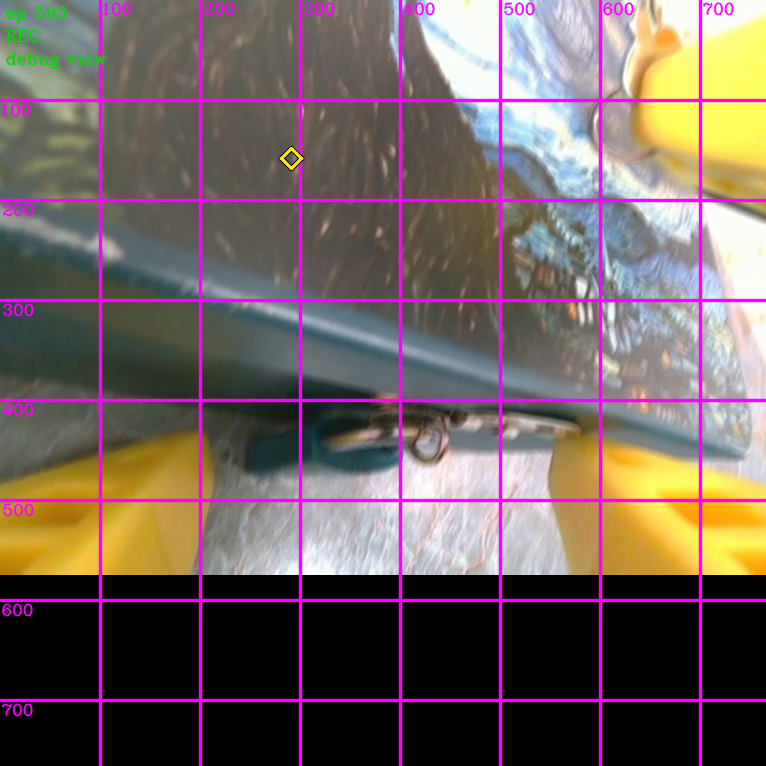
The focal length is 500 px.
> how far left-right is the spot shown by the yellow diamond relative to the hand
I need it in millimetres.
left by 9 millimetres
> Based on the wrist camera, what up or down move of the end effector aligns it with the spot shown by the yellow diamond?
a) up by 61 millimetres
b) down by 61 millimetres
a)
